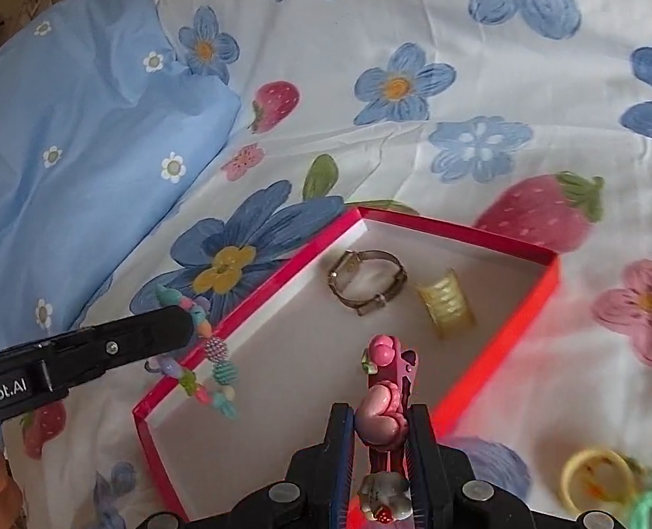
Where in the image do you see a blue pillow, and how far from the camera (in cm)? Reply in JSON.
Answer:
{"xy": [61, 125], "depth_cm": 64.0}

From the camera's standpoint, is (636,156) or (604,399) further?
(636,156)

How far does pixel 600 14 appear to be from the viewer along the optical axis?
304mm

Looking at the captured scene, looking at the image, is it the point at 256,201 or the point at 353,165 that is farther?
the point at 256,201

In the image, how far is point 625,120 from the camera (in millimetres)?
308

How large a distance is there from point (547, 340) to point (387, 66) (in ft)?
1.40

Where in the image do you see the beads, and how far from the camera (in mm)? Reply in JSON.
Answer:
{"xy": [216, 354], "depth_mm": 180}

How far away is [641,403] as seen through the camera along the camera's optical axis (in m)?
0.15

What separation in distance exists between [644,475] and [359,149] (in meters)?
0.43

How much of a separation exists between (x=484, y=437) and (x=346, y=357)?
0.12 metres

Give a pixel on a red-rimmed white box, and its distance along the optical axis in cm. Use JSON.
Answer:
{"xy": [504, 347], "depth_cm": 20.4}

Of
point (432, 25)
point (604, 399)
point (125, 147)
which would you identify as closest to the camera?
point (604, 399)

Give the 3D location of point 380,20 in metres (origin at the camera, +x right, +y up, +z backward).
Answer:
(0.061, 0.328, -0.459)

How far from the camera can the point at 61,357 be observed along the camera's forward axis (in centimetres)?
11.2

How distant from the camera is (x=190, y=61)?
0.71 metres

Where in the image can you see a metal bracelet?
(367, 280)

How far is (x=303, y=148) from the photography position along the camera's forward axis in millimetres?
543

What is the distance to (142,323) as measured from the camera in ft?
0.51

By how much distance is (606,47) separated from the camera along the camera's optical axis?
320mm

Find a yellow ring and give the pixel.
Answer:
[597, 477]

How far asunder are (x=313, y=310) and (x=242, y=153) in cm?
38.7

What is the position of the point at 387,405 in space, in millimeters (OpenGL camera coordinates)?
(17, -40, -109)

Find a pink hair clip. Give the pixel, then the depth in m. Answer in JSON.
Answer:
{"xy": [385, 393], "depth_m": 0.111}
